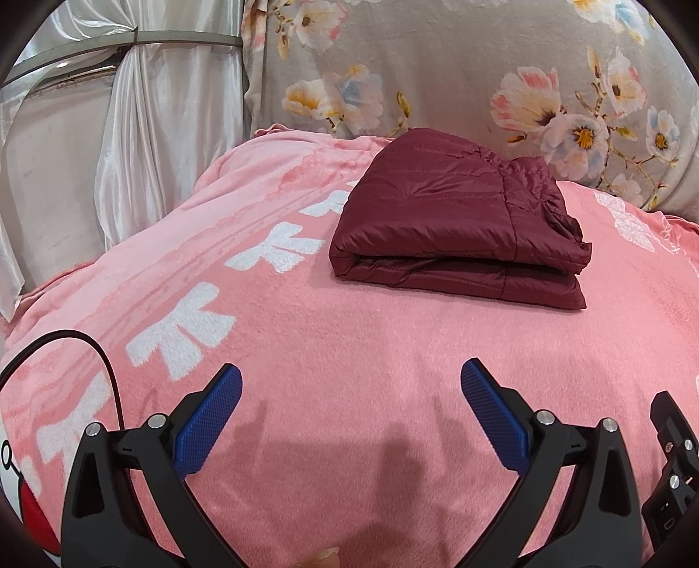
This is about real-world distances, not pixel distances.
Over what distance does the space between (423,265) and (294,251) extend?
0.15 m

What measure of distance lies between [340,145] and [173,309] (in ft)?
1.94

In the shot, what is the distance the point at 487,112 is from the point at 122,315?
2.501 feet

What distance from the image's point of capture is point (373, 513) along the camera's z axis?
9.8 cm

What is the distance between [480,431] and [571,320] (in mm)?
144

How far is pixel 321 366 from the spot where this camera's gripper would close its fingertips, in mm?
54

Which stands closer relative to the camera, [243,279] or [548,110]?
[243,279]

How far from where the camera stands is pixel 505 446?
0.07 metres

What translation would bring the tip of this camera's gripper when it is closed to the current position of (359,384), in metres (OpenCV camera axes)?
(0.007, 0.029, 0.033)

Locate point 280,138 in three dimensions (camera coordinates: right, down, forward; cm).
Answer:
(-18.1, -37.9, 61.5)

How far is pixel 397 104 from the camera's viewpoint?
1.851 feet

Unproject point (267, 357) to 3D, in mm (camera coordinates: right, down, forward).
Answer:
(-59, 53, 183)

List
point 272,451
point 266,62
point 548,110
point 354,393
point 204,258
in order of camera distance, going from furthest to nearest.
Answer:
1. point 266,62
2. point 548,110
3. point 204,258
4. point 354,393
5. point 272,451

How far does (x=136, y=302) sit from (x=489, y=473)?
0.36 meters

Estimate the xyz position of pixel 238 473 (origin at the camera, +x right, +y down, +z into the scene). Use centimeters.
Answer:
(-6.3, 10.8, 11.5)

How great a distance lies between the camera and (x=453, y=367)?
166 millimetres

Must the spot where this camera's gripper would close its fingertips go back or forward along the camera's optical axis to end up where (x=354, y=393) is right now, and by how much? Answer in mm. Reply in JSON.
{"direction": "forward", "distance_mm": 28}

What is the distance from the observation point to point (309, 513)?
0.10 m

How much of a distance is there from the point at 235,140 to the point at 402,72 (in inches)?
18.83

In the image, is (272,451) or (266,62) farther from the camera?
(266,62)

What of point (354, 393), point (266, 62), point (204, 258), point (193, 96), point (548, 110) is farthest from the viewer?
point (266, 62)

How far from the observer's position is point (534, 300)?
0.20 meters

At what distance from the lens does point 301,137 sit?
0.62 metres

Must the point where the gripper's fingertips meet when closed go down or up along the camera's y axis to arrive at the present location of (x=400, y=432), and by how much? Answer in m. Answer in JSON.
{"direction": "down", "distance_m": 0.050}

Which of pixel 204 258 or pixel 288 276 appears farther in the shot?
pixel 204 258

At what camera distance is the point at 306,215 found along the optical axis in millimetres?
387

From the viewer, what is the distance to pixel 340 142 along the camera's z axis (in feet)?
2.12
